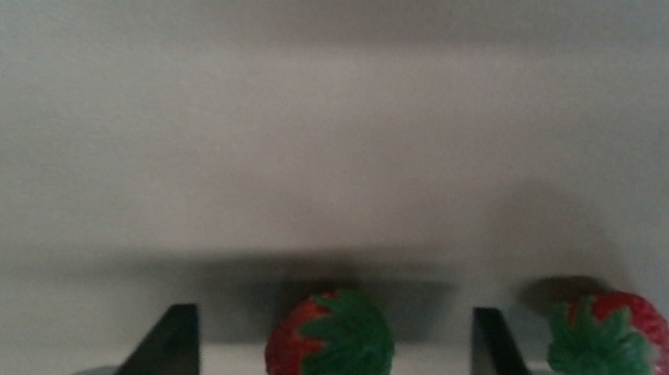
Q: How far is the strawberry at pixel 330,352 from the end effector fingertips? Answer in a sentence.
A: The straight-line distance between the gripper tips and the strawberry at pixel 330,352 is 0.9 in.
